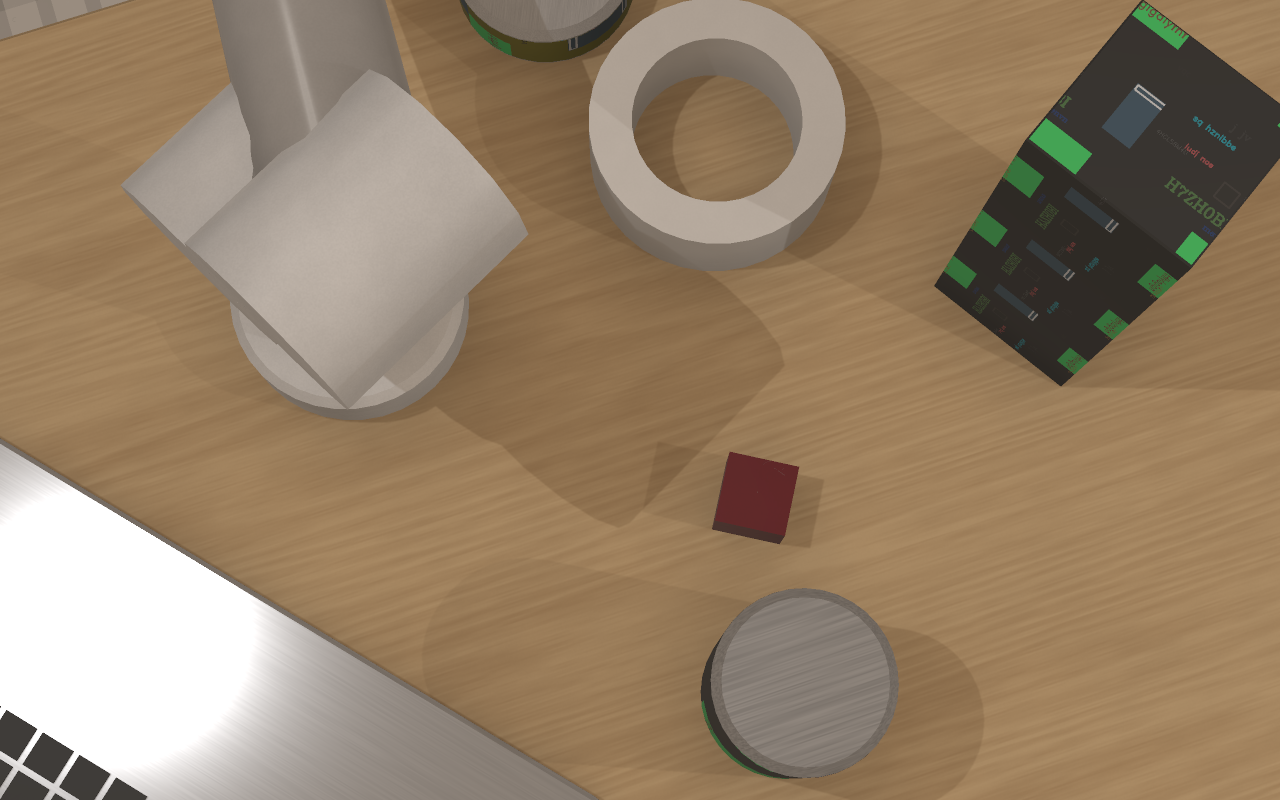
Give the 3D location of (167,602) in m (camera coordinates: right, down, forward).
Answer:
(-0.208, 0.089, 0.891)

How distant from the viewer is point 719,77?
0.952 m

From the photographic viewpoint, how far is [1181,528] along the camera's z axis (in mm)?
914

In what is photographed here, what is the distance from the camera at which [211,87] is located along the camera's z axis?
0.949 m

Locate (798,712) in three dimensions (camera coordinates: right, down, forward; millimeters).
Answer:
(62, 122, 788)

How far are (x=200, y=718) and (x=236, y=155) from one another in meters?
0.295

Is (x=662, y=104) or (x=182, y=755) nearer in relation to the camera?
(x=182, y=755)

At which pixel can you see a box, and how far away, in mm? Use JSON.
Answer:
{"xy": [1114, 195], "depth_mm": 717}

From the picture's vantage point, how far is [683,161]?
94.4cm

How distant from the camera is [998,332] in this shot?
36.33 inches

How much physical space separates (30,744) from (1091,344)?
0.488 metres

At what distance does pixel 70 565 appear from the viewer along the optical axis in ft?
2.933

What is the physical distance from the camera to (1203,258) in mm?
937

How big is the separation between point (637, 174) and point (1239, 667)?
0.347m

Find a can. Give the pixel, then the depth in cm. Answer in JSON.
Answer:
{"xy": [800, 685], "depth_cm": 79.0}

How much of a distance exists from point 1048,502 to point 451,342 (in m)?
0.279

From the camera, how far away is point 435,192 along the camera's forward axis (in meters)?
0.661
